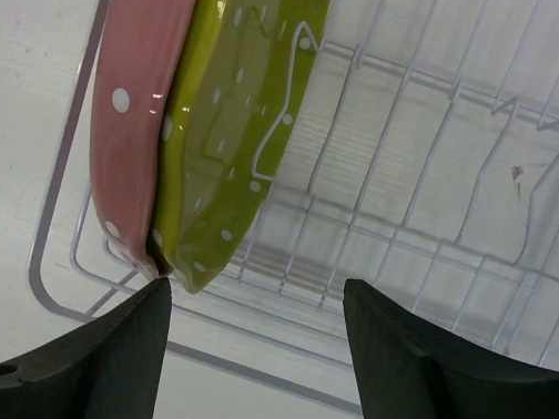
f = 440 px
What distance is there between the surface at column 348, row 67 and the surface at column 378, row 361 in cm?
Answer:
Approx. 23.8 cm.
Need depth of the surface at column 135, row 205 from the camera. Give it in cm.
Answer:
Approx. 13.3 cm.
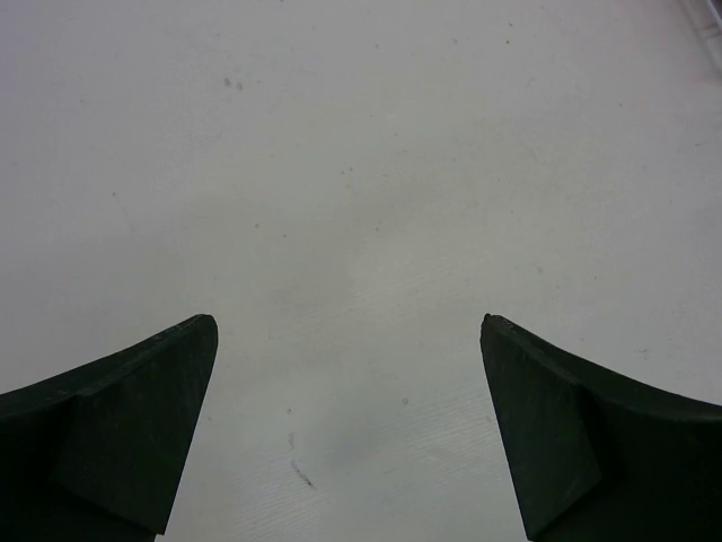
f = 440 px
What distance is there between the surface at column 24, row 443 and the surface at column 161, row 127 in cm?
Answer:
Approx. 36.8 cm.
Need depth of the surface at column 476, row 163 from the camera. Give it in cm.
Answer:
Approx. 38.9 cm.
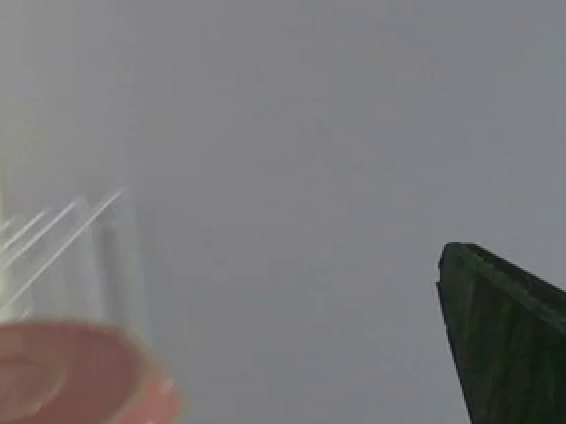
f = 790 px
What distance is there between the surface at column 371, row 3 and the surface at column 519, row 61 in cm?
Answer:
Approx. 12.4 cm.
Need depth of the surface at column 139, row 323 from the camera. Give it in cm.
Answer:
Approx. 70.5 cm.
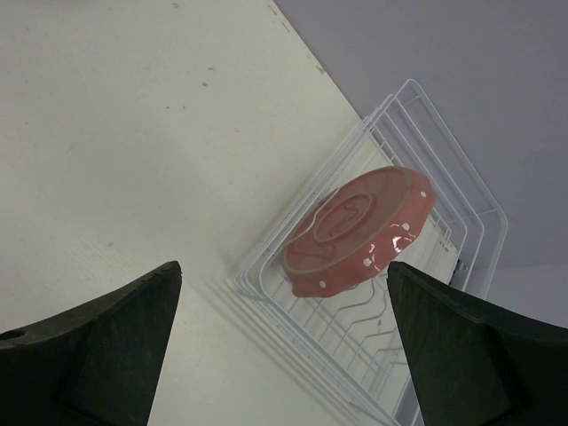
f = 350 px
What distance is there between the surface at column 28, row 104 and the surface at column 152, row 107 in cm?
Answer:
Approx. 11.7 cm.
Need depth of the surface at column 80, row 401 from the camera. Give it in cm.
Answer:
Approx. 7.7 cm.
